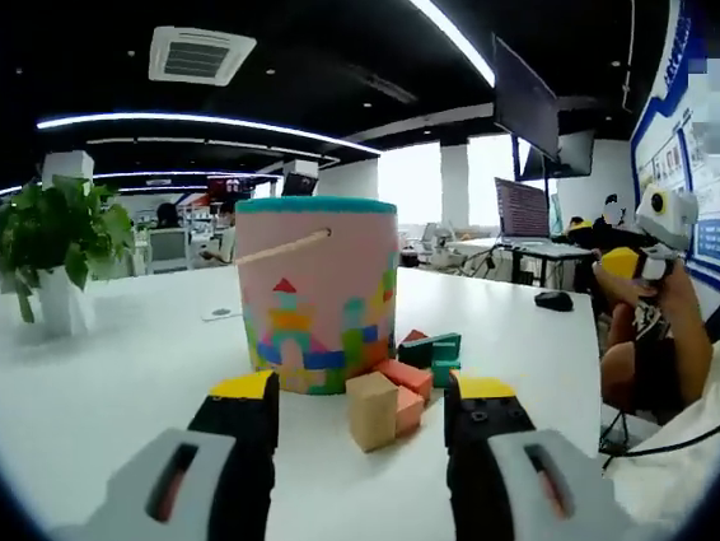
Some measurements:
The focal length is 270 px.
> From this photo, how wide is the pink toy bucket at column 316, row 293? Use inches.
approximately 6.4 inches
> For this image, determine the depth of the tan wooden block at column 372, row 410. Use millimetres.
approximately 169 millimetres
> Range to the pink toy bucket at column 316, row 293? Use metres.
approximately 0.237 metres
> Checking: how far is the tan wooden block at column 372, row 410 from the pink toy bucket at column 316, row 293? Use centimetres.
approximately 11.3 centimetres
